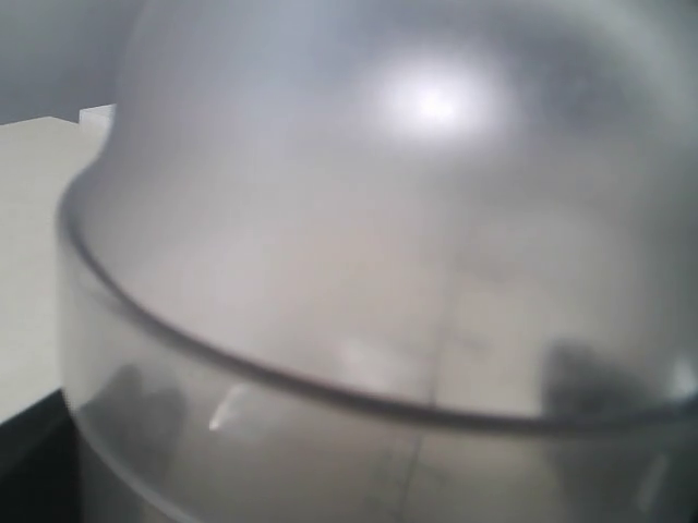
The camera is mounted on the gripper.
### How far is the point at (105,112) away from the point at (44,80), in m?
0.642 m

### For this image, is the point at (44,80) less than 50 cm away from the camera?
Nope

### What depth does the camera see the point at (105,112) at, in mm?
633 mm

